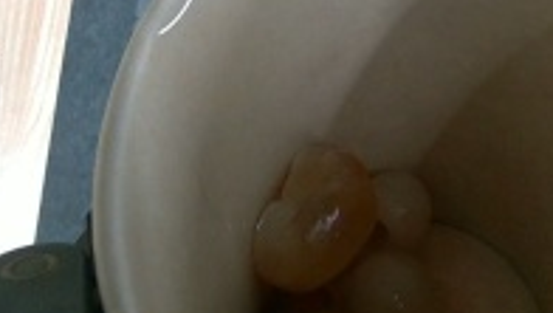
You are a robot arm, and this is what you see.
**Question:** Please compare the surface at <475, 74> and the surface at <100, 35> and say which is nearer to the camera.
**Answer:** surface at <475, 74>

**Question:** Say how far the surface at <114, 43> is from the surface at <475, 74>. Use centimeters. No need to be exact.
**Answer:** 146

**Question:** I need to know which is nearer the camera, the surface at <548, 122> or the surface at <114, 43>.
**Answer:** surface at <548, 122>

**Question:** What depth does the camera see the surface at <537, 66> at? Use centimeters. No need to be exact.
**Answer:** 10

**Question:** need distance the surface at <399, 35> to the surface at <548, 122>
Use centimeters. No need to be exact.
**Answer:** 3

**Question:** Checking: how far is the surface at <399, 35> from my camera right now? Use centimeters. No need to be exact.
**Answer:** 11

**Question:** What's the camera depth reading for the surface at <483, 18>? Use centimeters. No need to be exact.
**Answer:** 10

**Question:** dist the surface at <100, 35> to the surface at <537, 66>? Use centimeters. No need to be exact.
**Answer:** 143

